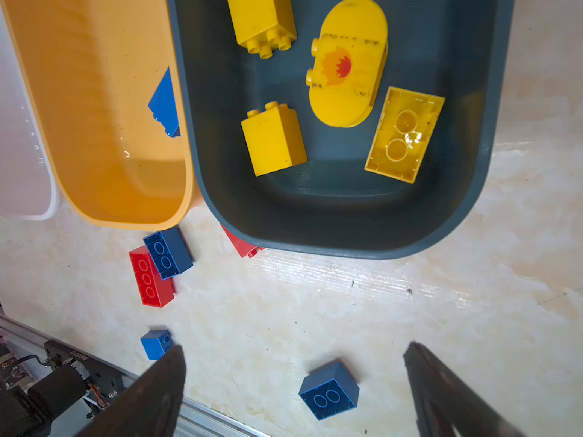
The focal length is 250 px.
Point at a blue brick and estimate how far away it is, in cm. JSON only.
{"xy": [330, 390], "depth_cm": 23.3}
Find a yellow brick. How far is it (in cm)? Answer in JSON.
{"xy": [263, 20], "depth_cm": 15.9}
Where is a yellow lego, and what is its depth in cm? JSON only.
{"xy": [411, 109], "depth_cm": 15.0}
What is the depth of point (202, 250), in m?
0.278
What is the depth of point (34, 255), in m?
0.422
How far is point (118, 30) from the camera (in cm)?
23.9
